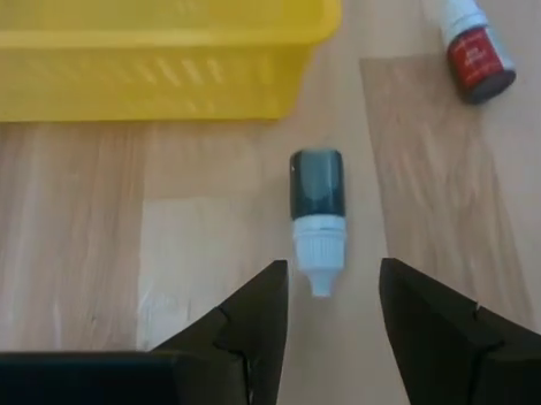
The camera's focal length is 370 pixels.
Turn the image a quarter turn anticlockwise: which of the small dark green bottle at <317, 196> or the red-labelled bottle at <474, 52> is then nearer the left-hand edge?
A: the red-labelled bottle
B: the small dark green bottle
A: the red-labelled bottle
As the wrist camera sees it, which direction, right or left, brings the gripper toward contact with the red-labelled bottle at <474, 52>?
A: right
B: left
A: right
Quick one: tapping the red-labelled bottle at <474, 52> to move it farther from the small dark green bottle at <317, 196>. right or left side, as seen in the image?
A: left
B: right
A: left
